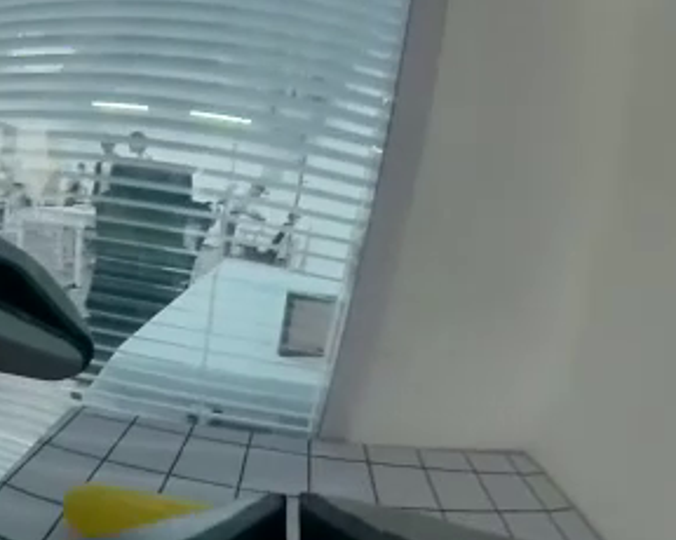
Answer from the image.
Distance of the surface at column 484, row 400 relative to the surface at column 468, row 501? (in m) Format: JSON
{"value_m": 0.132}
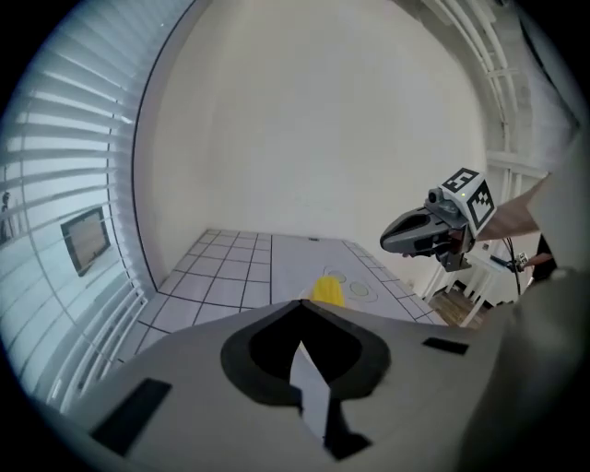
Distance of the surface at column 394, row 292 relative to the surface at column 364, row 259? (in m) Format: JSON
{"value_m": 0.167}
